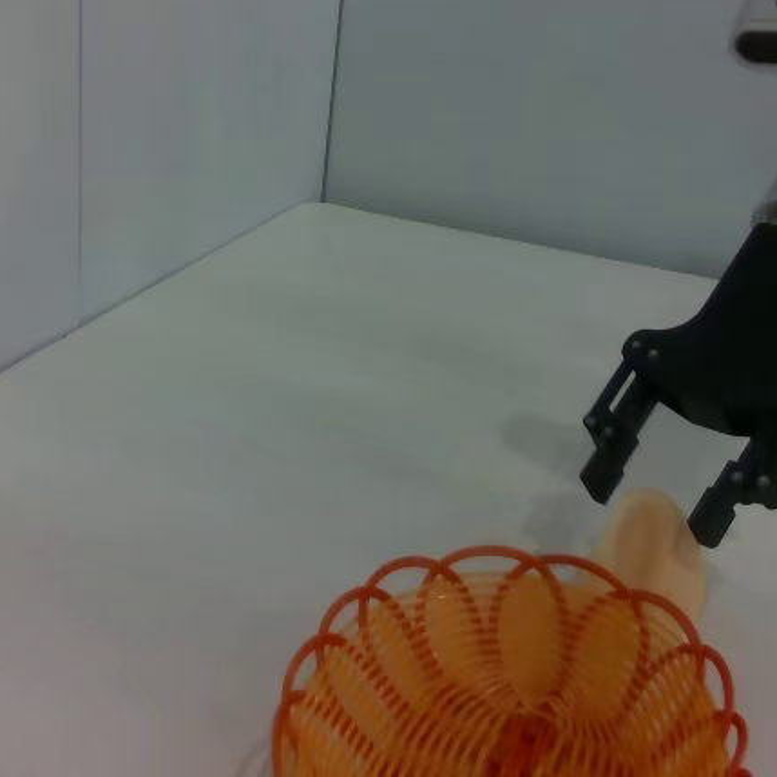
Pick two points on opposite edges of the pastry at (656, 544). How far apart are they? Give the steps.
True size ≈ 4.9 cm
Opposite edges: (613, 520), (705, 573)
Apparent size = sqrt((705 - 613)^2 + (573 - 520)^2) = 106 px
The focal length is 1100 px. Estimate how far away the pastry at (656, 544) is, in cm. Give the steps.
Distance = focal length * true size / apparent size = 1100 * 4.9 / 106 = 50.8 cm
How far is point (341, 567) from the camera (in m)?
0.514
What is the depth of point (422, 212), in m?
1.053
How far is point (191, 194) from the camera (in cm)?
83.3
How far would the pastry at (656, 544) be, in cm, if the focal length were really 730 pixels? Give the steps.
Distance = focal length * true size / apparent size = 730 * 4.9 / 106 = 33.7 cm
